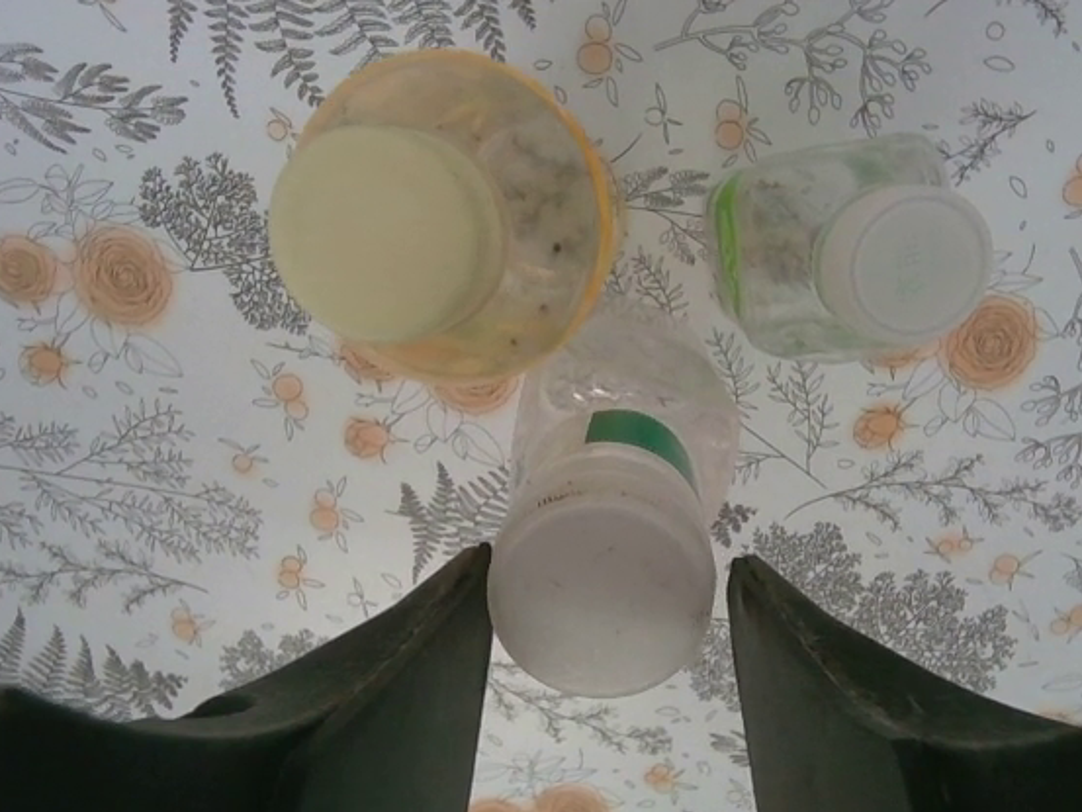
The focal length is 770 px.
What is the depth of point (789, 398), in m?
0.327
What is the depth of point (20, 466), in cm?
34.3
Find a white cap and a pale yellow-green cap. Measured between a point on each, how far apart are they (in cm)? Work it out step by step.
White cap: at (895, 257), depth ≈ 15.4 cm
Pale yellow-green cap: at (390, 231), depth ≈ 10.2 cm
Offset across the image ≈ 8.6 cm
Depth offset = 15.4 - 10.2 = 5.2 cm
Straight-line distance = √(offset across the image² + depth offset²) = √(8.6² + 5.2²) = 10.0 cm
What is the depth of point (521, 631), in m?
0.139
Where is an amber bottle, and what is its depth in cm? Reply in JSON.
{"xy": [558, 235], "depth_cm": 13.8}
